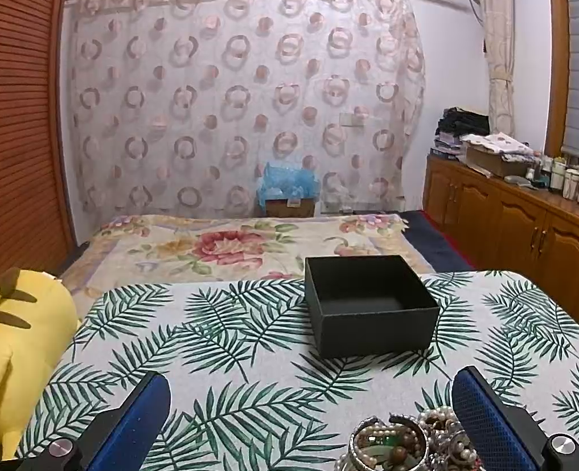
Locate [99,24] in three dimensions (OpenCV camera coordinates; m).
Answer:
(-1.218, -1.377, 1.700)

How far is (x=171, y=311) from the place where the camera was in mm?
425

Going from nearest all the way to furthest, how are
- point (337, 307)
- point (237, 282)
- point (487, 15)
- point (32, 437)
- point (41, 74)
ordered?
1. point (32, 437)
2. point (337, 307)
3. point (237, 282)
4. point (41, 74)
5. point (487, 15)

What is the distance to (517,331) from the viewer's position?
37.4cm

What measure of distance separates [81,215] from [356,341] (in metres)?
2.356

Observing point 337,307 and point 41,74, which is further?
point 41,74

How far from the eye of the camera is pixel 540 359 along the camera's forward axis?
32.0 centimetres

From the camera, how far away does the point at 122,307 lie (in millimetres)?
428

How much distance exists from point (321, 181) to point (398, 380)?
204.4 cm

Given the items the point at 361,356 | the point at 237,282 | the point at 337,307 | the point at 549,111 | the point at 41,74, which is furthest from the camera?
the point at 549,111

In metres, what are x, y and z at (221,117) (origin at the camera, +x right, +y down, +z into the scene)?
(-0.425, -0.743, 2.074)

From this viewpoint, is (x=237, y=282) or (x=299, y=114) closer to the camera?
(x=237, y=282)

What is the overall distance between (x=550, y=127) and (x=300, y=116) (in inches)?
61.54

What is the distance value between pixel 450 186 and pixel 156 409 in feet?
7.419

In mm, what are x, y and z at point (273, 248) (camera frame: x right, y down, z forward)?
(-59, 48, 1305)

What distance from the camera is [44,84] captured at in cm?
95.0

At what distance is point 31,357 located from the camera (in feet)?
1.537

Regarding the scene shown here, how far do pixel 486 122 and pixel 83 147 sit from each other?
2649 mm

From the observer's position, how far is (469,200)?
6.099ft

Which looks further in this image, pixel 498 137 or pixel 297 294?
pixel 498 137

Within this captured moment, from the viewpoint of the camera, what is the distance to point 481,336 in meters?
0.370

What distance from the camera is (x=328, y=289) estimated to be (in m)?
0.448

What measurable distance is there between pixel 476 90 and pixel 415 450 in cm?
261.7
